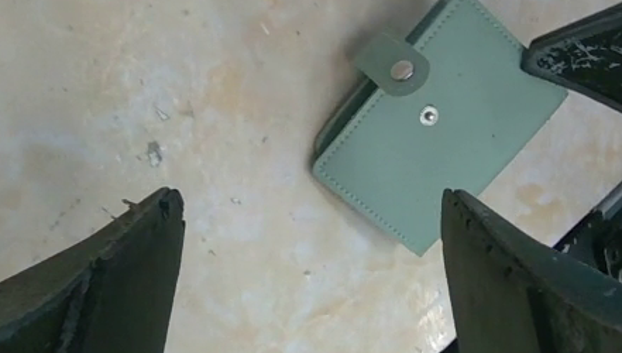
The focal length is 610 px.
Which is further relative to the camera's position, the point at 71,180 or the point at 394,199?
the point at 394,199

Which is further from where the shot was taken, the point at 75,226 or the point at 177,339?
the point at 177,339

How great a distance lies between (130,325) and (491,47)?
0.682 feet

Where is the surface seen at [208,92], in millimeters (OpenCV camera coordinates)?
(-41, -33, 238)

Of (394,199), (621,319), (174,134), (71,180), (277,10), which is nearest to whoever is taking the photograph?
(621,319)

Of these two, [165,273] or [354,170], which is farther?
[354,170]

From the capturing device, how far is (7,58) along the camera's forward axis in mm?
194

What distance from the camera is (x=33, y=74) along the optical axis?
0.20 m

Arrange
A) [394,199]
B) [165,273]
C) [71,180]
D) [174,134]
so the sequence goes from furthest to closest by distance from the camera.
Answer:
1. [394,199]
2. [174,134]
3. [71,180]
4. [165,273]

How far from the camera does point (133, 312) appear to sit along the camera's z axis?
111 millimetres

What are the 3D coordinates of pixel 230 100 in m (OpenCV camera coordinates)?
(-0.033, -0.031, 0.245)

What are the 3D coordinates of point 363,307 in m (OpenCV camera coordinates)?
(0.025, 0.062, 0.299)

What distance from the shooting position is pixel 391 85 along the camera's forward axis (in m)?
0.25

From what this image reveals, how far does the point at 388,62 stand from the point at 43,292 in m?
0.19

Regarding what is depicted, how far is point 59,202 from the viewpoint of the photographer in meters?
0.21

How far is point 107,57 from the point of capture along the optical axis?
21.3 centimetres

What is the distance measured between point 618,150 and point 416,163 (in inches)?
9.49

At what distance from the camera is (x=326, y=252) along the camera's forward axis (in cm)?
28.2

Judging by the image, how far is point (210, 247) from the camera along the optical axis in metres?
0.25

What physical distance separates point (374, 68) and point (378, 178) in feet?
0.16

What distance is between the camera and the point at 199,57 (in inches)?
9.24

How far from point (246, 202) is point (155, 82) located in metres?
0.06

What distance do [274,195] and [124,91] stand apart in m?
0.08
